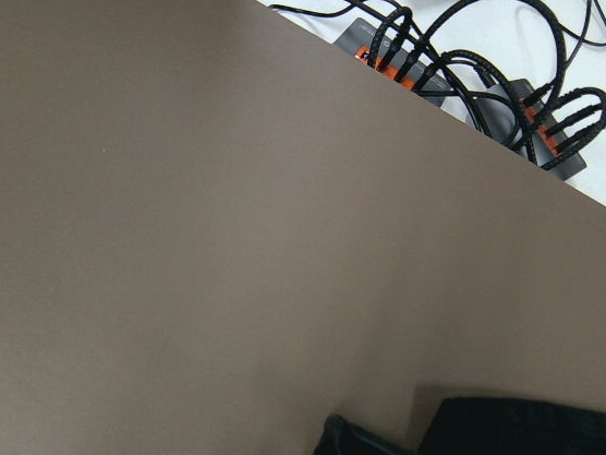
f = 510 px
Prompt: Can you tell how much farther the camera is from the spot at pixel (x=524, y=264) than from the spot at pixel (x=238, y=263), in millimeters?
Response: ~51 millimetres.

Prompt: If I'm looking through this camera, how far away is the spot at pixel (x=246, y=403), in millimeters?
Response: ~230 millimetres.

Prompt: Let me know the depth of the spot at pixel (x=596, y=99). (Unit: millimeters)
Response: ~488 millimetres.

Prompt: Which is at less depth: the spot at pixel (x=179, y=429) or the spot at pixel (x=295, y=252)?
Response: The spot at pixel (x=179, y=429).

Prompt: Can you estimate how far the spot at pixel (x=179, y=429) is from the spot at pixel (x=524, y=264), in millimeters?
Response: ~214 millimetres.

Prompt: Can you measure the spot at pixel (x=596, y=99) to the spot at pixel (x=428, y=445), in millimeters?
Response: ~400 millimetres.

Prompt: How far is the spot at pixel (x=428, y=445) from where the picture was taken, in millimeters?
Response: ~247 millimetres.

Prompt: how far the spot at pixel (x=295, y=252) from the spot at pixel (x=246, y=403)
(Unit: millimeters)
Response: ~78 millimetres.

